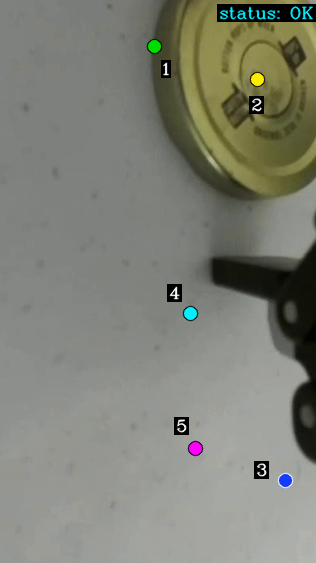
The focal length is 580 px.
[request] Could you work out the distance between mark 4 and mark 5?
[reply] The distance of mark 4 from mark 5 is about 1.3 inches.
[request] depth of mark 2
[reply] The camera sees mark 2 at a depth of 6.0 inches.
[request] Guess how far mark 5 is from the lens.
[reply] The z-distance from the camera to mark 5 is 6.0 inches.
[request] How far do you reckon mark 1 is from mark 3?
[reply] distance from mark 1 to mark 3 is roughly 5.0 inches
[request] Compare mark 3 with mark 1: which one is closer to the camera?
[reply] Of the two, mark 3 and mark 1, the one nearest the camera is mark 1.
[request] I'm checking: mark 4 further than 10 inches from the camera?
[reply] No.
